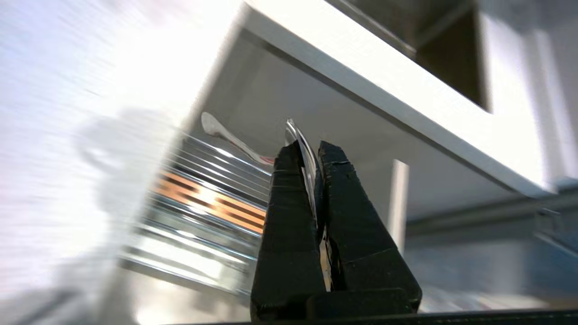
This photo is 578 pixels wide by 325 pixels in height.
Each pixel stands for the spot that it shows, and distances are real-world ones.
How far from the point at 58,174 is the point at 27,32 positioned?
0.124 meters

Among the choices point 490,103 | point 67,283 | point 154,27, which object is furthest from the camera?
point 490,103

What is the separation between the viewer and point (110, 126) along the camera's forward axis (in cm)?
25.0

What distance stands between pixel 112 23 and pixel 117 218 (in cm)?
18.4

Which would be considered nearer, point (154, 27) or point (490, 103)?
point (154, 27)

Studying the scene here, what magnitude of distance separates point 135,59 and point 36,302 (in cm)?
20.9

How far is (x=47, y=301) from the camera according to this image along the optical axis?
20.2 cm

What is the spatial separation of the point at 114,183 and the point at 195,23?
7.47 inches

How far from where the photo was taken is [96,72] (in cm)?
25.8

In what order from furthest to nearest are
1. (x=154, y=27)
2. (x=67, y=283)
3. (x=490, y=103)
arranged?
(x=490, y=103), (x=154, y=27), (x=67, y=283)

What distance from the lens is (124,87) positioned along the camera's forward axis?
26.4cm

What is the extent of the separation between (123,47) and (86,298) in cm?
21.5

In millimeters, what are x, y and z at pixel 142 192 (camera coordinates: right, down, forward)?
(-119, 23, 246)

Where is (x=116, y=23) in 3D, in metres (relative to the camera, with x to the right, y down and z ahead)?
(-0.160, -0.133, 0.279)

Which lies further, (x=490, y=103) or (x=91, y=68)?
(x=490, y=103)

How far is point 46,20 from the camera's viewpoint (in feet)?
0.831

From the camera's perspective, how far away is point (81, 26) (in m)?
0.264

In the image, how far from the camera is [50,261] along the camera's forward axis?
20.8 cm

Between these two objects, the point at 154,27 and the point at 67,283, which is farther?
the point at 154,27

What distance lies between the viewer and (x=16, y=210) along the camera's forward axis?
0.208 metres

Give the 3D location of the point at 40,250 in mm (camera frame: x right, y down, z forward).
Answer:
(-172, 61, 207)

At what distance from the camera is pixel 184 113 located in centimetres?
28.1

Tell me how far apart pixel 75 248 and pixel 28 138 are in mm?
90
